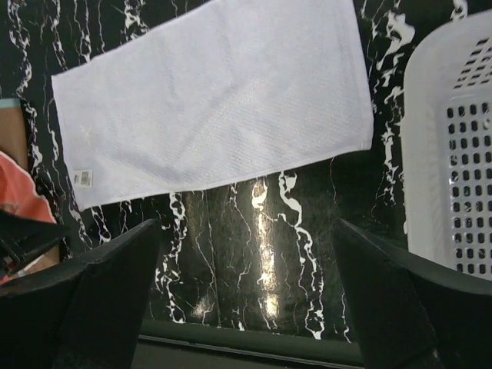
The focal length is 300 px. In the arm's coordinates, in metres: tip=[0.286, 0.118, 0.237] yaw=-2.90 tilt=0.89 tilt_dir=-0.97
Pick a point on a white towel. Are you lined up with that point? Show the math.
White towel: pixel (241, 90)
Going straight down, the gripper lands at: (324, 194)
Error right in the image ≈ -0.102 m
Error up in the image ≈ 0.130 m
Image right, in the arm's axes = (cos(yaw), sin(yaw)) = (cos(-2.90), sin(-2.90)) = (-0.971, -0.239)
Image up, in the arm's axes = (-sin(yaw), cos(yaw)) = (0.239, -0.971)
Move = error right × image right + error up × image up = -0.102 × (-0.971, -0.239) + 0.130 × (0.239, -0.971) = (0.130, -0.102) m
New position = tip + move = (0.286, 0.118) + (0.130, -0.102) = (0.416, 0.016) m
Length of the move = √(0.130² + (-0.102)²) = 0.165 m
Lined up (within 0.02 m)? 0.165 ≥ 0.02, so no
